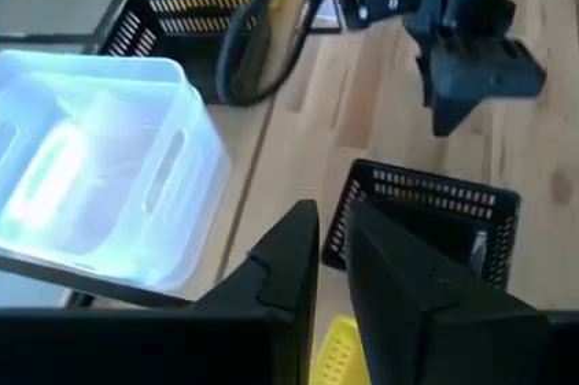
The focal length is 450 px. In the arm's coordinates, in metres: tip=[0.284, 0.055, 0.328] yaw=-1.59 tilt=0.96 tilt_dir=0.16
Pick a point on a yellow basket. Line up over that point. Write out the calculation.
Yellow basket: at (339, 361)
Spot straight below the gripper: (413, 375)
Gap right in the image ~ -0.055 m
Gap up in the image ~ 0.008 m
Image right, in the arm's axes = (cos(yaw), sin(yaw)) = (cos(-1.59), sin(-1.59)) = (-0.019, -1.000)
Image up, in the arm's axes = (-sin(yaw), cos(yaw)) = (1.000, -0.019)
Move = gap right * image right + gap up * image up = -0.055 * (-0.019, -1.000) + 0.008 * (1.000, -0.019) = (0.009, 0.055) m
Target = tip + move = (0.284, 0.055) + (0.009, 0.055) = (0.293, 0.110) m
Distance to move = sqrt(0.009**2 + 0.055**2) = 0.056 m
Already lined up (within 0.02 m)? 0.056 >= 0.02, so no
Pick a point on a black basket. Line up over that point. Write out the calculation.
Black basket: at (172, 23)
Spot straight below the gripper: (413, 375)
Gap right in the image ~ -0.191 m
Gap up in the image ~ 0.316 m
Image right, in the arm's axes = (cos(yaw), sin(yaw)) = (cos(-1.59), sin(-1.59)) = (-0.019, -1.000)
Image up, in the arm's axes = (-sin(yaw), cos(yaw)) = (1.000, -0.019)
Move = gap right * image right + gap up * image up = -0.191 * (-0.019, -1.000) + 0.316 * (1.000, -0.019) = (0.320, 0.185) m
Target = tip + move = (0.284, 0.055) + (0.320, 0.185) = (0.604, 0.240) m
Distance to move = sqrt(0.320**2 + 0.185**2) = 0.370 m
Already lined up (within 0.02 m)? 0.370 >= 0.02, so no
